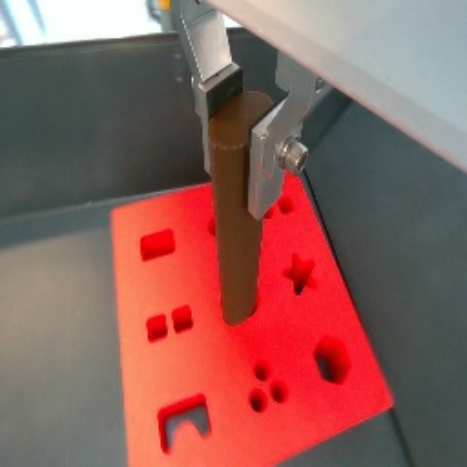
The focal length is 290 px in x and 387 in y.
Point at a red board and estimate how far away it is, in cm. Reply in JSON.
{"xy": [300, 373], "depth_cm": 26.2}
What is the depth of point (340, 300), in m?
0.295
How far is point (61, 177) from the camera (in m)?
0.359
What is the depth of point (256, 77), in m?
0.355
